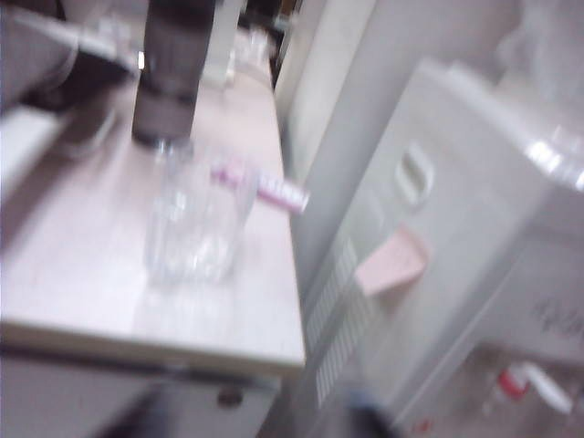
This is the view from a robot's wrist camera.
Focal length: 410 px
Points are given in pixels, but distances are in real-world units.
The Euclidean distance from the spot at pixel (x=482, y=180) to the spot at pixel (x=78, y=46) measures 0.469m.
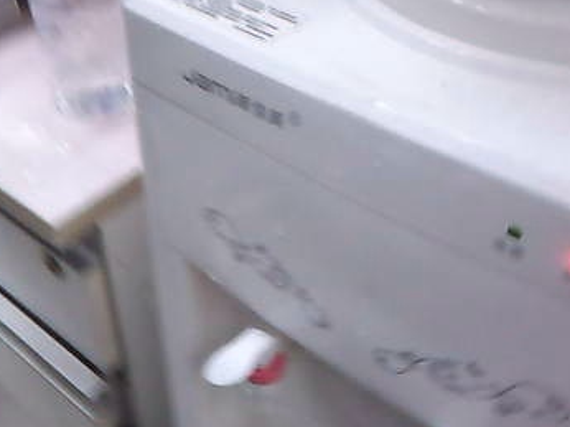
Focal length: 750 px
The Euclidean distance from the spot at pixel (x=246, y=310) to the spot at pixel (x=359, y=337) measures 0.112m.
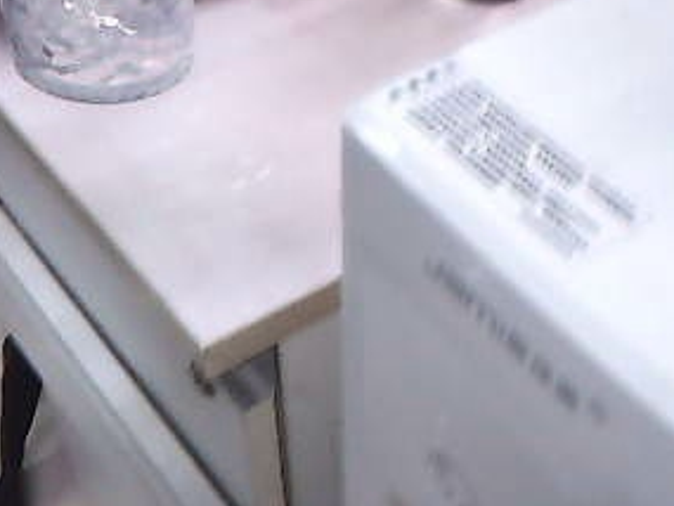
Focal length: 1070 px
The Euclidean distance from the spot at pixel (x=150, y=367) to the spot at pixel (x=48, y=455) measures 0.743m.
